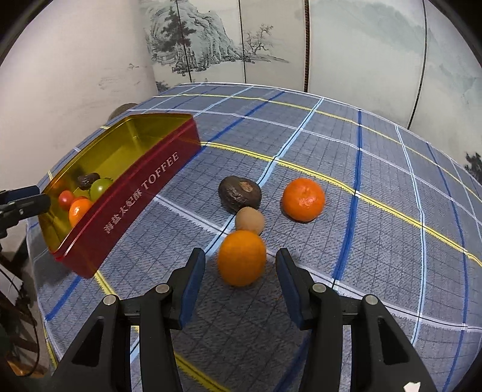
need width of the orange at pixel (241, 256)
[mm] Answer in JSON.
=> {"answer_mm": 32}
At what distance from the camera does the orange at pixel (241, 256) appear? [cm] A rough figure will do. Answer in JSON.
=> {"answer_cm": 11}
